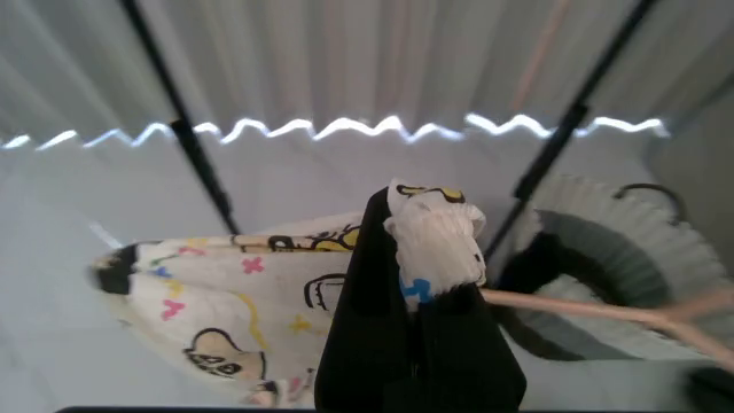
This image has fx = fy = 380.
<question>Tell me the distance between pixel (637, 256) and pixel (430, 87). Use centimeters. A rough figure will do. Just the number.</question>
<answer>84</answer>
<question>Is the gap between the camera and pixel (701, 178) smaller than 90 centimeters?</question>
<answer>no</answer>
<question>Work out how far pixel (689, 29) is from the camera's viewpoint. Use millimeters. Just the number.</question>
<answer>1092</answer>
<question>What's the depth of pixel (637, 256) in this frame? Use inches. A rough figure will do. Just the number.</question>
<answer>40</answer>
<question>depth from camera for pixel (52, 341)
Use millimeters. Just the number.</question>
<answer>1111</answer>
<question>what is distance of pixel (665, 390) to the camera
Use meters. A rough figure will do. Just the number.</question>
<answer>1.12</answer>
